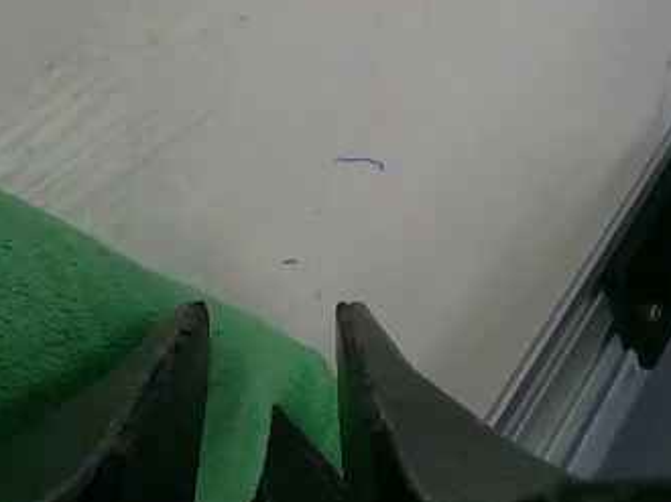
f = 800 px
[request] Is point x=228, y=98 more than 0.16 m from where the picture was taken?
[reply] yes
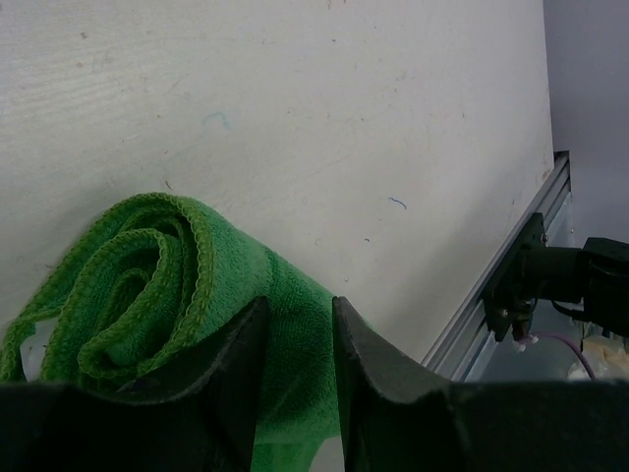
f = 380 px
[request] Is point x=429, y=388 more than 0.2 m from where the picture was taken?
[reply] no
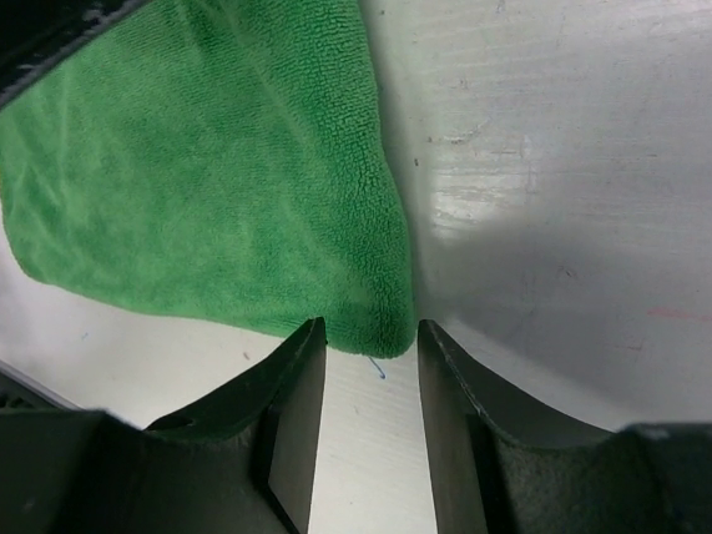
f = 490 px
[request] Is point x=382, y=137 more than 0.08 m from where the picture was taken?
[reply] yes
